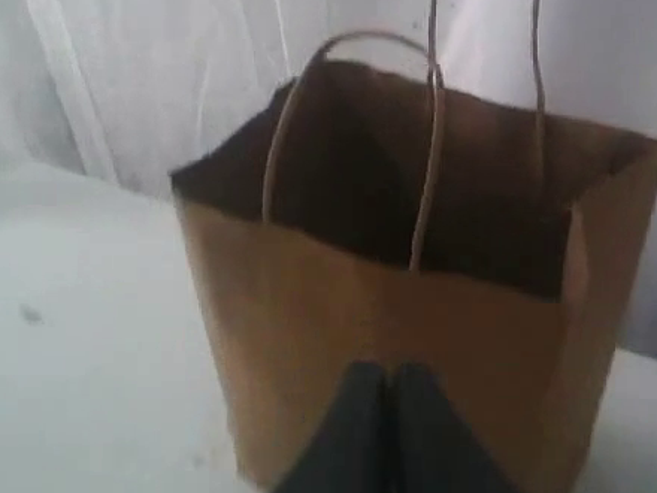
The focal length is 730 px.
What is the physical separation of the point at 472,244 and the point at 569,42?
20.8cm

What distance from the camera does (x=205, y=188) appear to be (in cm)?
38.1

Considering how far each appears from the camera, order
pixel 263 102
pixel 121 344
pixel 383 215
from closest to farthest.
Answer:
pixel 383 215 → pixel 121 344 → pixel 263 102

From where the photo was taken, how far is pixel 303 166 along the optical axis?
1.477ft

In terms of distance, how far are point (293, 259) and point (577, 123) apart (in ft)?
0.55

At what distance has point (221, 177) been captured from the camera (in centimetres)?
39.1

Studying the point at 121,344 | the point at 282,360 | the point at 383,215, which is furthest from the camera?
the point at 121,344

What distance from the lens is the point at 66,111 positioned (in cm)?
104.1

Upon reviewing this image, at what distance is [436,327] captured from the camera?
315 millimetres

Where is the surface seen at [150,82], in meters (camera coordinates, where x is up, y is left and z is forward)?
(0.198, 0.214, 0.900)

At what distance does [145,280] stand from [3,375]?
0.14 m

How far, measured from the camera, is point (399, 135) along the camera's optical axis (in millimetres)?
448

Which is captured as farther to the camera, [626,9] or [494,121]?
[626,9]

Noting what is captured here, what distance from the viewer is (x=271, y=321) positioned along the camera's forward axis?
1.221 ft

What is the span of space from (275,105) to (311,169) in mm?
54

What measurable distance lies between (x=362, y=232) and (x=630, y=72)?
24.3 cm

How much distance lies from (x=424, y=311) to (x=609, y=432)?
0.30 meters

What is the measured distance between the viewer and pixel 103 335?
65.2cm

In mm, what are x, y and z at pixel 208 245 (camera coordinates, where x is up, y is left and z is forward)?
(0, 58, 364)

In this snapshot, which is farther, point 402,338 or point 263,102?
point 263,102

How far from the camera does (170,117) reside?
36.24 inches

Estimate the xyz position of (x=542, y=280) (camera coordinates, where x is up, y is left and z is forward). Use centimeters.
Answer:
(-2.1, -13.2, 44.6)

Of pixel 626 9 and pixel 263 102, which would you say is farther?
pixel 263 102
